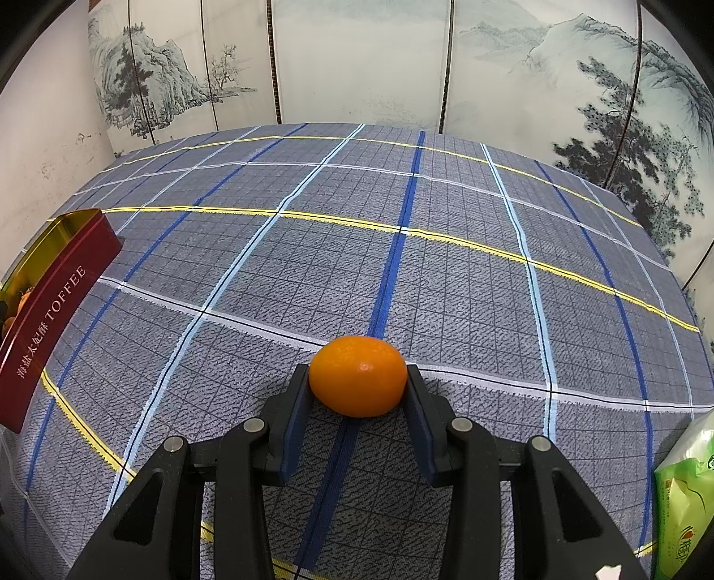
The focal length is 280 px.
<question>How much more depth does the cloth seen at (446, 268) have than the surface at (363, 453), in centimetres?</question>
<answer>7.6 cm.</answer>
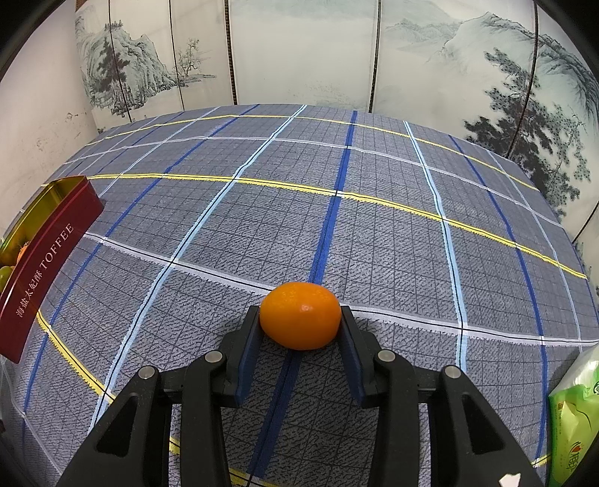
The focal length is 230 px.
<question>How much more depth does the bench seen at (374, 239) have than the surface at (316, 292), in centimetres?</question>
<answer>6.2 cm.</answer>
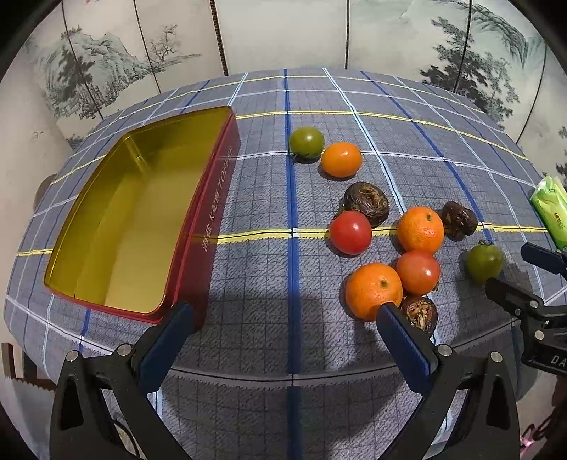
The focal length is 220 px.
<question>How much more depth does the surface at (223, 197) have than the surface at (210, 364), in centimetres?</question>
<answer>6.8 cm.</answer>
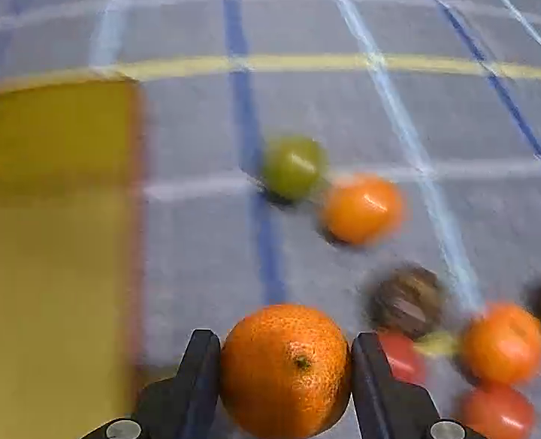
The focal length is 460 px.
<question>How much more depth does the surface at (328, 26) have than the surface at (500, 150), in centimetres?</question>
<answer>6.5 cm.</answer>
